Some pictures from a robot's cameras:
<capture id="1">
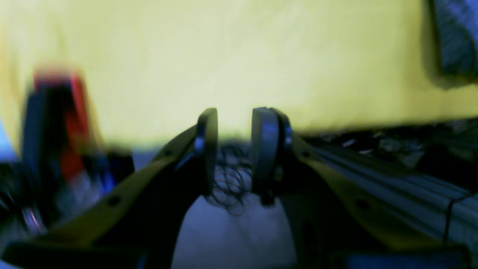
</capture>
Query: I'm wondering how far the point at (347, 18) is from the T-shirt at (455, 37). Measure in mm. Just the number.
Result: 113
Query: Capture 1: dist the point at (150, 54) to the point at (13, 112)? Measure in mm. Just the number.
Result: 116
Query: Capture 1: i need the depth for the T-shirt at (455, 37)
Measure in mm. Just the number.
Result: 190
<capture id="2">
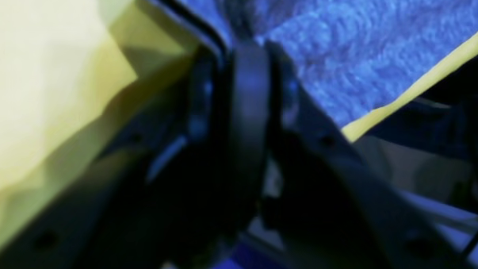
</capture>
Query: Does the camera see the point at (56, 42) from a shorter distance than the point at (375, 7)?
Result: Yes
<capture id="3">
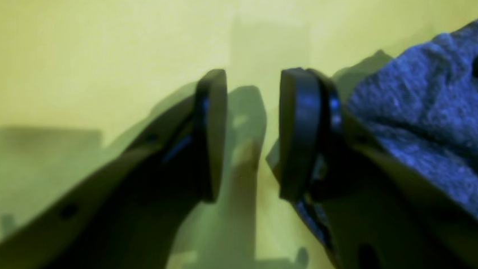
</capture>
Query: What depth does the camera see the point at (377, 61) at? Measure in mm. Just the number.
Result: 169
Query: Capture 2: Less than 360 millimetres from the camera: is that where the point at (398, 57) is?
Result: Yes
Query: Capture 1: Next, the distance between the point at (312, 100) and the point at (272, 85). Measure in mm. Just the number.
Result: 41
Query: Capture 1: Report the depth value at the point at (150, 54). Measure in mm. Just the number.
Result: 163
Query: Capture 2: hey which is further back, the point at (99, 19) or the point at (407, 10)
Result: point at (407, 10)
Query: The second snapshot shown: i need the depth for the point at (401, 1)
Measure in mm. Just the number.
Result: 155
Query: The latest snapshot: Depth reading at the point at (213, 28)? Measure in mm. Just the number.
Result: 140
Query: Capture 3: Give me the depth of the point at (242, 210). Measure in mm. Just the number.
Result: 159
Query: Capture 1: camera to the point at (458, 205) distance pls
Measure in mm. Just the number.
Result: 209
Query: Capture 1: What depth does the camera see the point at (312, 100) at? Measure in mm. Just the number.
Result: 187
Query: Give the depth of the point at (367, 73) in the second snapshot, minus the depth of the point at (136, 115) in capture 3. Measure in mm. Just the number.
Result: 25
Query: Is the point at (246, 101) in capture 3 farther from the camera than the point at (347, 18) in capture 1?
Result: No
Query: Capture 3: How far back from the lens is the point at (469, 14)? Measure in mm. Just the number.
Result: 185
